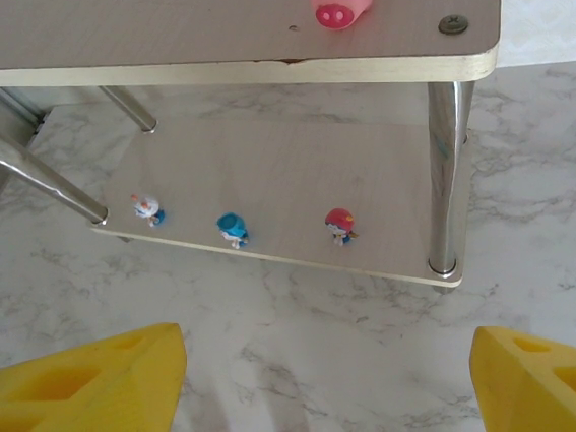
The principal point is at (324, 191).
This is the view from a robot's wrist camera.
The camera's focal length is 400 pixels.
### Express the dark screw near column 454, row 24's location in a fingertip-centered frame whose axes match the camera (x right, y down, z forward). Units: cm.
5.6, -10.8, 8.0

### Find the displacement vector from the gripper fingertips to the small blue plastic figurine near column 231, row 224, in cm, with components along the camera axes, x right, y down, z forward.
-10.5, 0.0, 35.1

